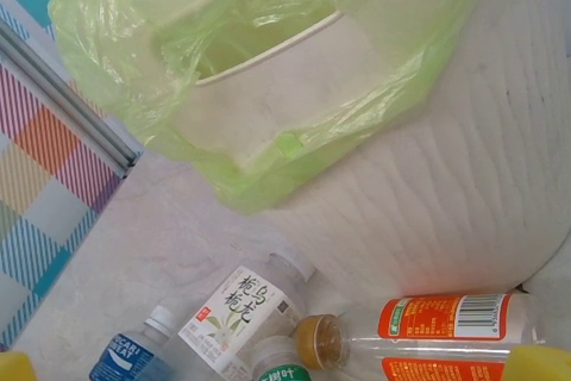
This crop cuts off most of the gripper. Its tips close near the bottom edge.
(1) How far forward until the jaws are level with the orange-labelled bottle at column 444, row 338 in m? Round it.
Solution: about 0.13 m
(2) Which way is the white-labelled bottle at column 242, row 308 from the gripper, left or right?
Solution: left
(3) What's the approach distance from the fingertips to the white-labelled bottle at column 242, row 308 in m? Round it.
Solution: about 0.23 m
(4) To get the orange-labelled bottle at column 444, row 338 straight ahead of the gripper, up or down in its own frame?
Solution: down
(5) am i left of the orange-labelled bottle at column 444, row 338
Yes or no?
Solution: yes
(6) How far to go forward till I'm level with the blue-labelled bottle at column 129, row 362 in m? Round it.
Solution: about 0.23 m
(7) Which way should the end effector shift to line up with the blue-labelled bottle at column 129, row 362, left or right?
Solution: left
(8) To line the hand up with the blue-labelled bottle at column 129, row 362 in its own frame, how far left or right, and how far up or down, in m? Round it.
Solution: 0.12 m left / 0.24 m down
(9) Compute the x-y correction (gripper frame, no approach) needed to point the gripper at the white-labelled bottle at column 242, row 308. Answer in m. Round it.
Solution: 0.02 m left / 0.18 m down
